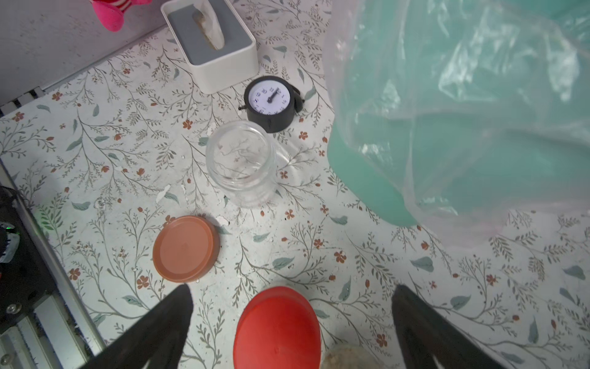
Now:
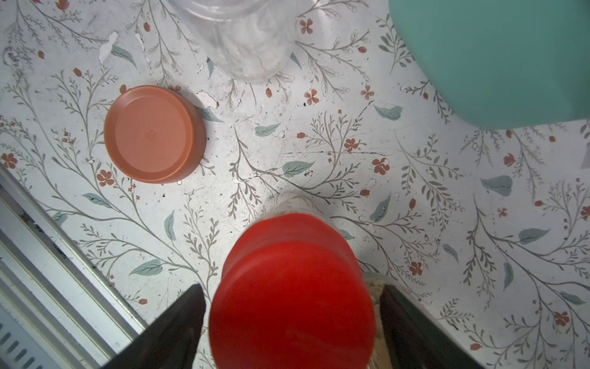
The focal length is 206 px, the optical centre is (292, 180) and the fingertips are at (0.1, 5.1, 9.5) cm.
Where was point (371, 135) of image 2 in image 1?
[330, 235]
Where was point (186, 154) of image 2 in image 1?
[206, 259]
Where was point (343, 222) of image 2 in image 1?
[319, 303]
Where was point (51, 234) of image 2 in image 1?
[88, 335]
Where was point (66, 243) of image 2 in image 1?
[97, 342]
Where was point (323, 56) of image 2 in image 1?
[295, 190]
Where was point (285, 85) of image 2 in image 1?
[272, 208]
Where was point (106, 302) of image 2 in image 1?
out of view
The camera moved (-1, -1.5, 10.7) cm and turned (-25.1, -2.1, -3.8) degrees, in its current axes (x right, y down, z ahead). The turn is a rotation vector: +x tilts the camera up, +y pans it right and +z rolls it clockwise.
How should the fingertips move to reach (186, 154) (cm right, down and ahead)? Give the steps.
Same point in image 1: (206, 259)
Lens distortion: small
Without the rotation = (206, 259) rotated by (25.1, 2.1, 3.8) degrees = (218, 160)
Shift in x = 218 - 186 = 32 px
Pixels from centre = 218 - 292 = -74 px
Depth = (focal length * move right - pixels from centre * move ahead) / shift = (206 * (-1) - (-74) * 10.7) / 32 = (-206 - (-791.8)) / 32 = 585.8 / 32 = 18.3 cm
Right of the camera = (x - centre x) * depth / focal length = (186 - 292) * 18.3 / 206 = -9.4 cm
Down from the camera = (y - centre y) * depth / focal length = (154 - 180) * 18.3 / 206 = -2.3 cm
From the fingertips = (right, down, depth) - fingertips = (-9.4, -2.3, 18.3) - (0.1, 5.1, 9.5) = (-9.5, -7.4, 8.8) cm
Would the fingertips close on that exact spot? no
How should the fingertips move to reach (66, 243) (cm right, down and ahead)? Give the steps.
Same point in image 1: (97, 342)
Lens distortion: small
Without the rotation = (97, 342) rotated by (25.1, 2.1, 3.8) degrees = (138, 216)
Shift in x = 138 - 66 = 72 px
Pixels from centre = 138 - 292 = -154 px
Depth = (focal length * move right - pixels from centre * move ahead) / shift = (206 * (-1) - (-154) * 10.7) / 72 = (-206 - (-1647.8)) / 72 = 1441.8 / 72 = 20.0 cm
Right of the camera ~ -22.0 cm
Down from the camera ~ 5.7 cm
From the fingertips = (right, down, depth) - fingertips = (-22.0, 5.7, 20.0) - (0.1, 5.1, 9.5) = (-22.1, 0.6, 10.5) cm
Would the fingertips close on that exact spot? no
